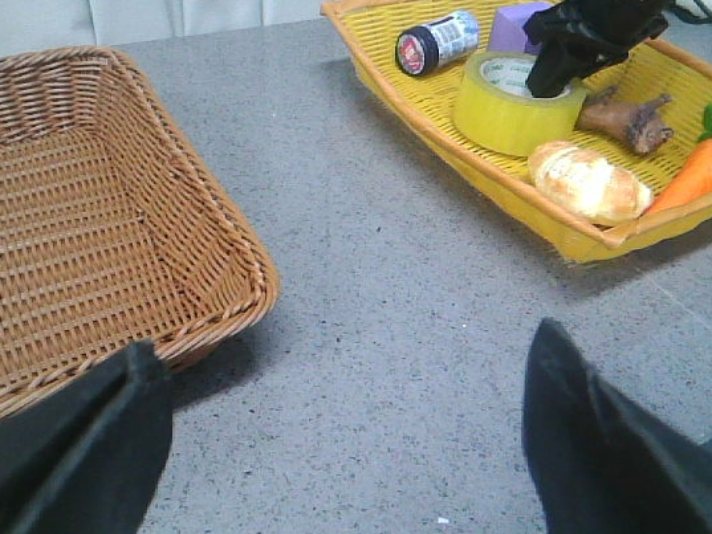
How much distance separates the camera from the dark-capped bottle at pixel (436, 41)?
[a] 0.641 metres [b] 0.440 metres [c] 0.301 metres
a
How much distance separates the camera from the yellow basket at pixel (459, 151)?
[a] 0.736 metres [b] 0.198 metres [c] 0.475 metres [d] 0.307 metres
c
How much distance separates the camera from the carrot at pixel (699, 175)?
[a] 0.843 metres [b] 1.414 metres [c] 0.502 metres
c
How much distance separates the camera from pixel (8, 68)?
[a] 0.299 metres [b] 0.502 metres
b
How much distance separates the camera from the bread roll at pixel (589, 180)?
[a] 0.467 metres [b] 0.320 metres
a
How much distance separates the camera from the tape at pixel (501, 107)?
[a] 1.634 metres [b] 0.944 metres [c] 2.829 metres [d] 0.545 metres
d
